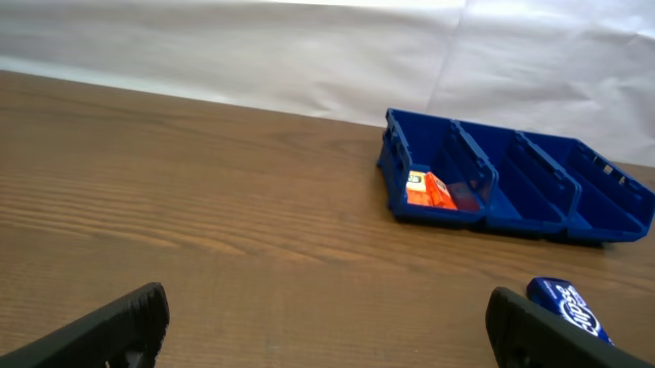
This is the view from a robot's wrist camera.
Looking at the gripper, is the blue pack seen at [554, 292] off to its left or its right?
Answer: right
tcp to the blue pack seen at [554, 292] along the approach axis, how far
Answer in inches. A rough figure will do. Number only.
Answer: 7
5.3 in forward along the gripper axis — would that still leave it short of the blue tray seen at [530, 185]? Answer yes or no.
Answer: yes
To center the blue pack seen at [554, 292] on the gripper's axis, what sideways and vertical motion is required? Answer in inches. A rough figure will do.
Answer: right 8, down 6
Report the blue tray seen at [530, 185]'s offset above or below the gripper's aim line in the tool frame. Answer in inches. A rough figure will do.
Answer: down 5
